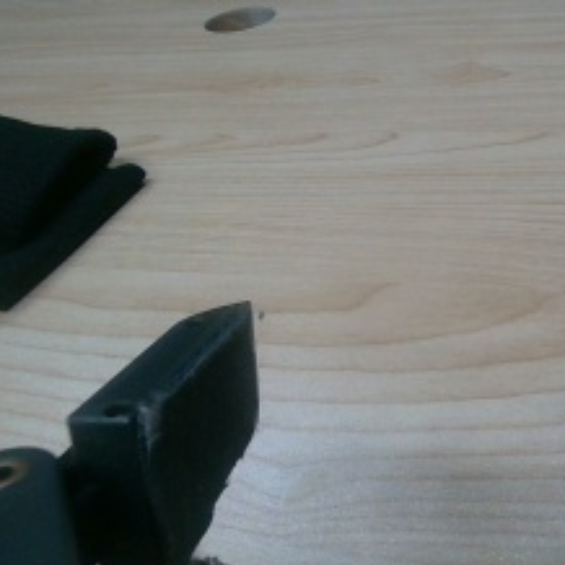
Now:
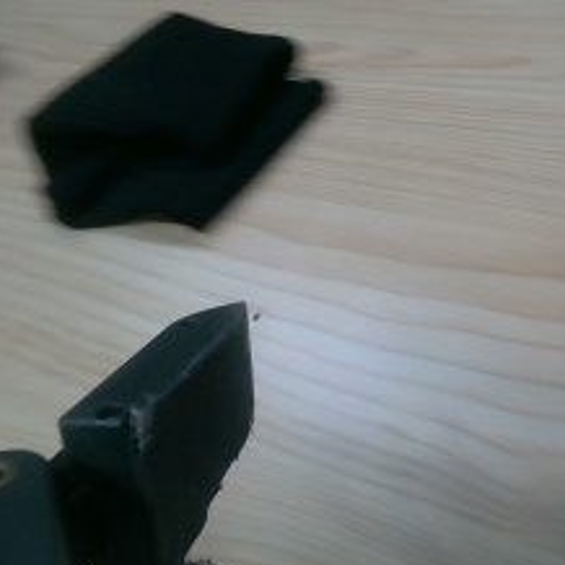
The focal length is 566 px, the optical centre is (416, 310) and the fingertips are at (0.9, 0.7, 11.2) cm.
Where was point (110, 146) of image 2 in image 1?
out of view
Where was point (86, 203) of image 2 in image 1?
out of view
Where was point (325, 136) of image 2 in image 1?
[138, 214]
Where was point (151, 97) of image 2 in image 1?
out of view
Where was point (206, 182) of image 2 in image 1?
[9, 263]
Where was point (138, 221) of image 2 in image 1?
out of view
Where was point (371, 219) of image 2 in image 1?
[175, 280]
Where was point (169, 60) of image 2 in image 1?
out of view
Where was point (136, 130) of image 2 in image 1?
out of view
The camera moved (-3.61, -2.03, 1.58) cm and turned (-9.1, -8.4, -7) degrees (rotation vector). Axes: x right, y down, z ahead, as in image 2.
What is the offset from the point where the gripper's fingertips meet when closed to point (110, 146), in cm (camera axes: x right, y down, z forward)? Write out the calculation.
In image 1: out of view, so can't triangulate
Estimated depth ≈ 19.6 cm
Right of the camera = (x - centre x) * depth / focal length = (110 - 416) * 19.6 / 566 = -10.6 cm
Down from the camera = (y - centre y) * depth / focal length = (146 - 310) * 19.6 / 566 = -5.7 cm
Offset = (right, down, depth) - fingertips = (-10.6, -5.7, 19.6) - (0.9, 0.7, 11.2) = (-11.5, -6.4, 8.4) cm
Between the fingers? no
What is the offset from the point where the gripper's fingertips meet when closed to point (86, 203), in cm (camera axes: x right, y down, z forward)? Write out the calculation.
In image 1: out of view, so can't triangulate
Estimated depth ≈ 19.6 cm
Right of the camera = (x - centre x) * depth / focal length = (86 - 416) * 19.6 / 566 = -11.4 cm
Down from the camera = (y - centre y) * depth / focal length = (203 - 310) * 19.6 / 566 = -3.7 cm
Offset = (right, down, depth) - fingertips = (-11.4, -3.7, 19.6) - (0.9, 0.7, 11.2) = (-12.3, -4.4, 8.4) cm
Between the fingers? no
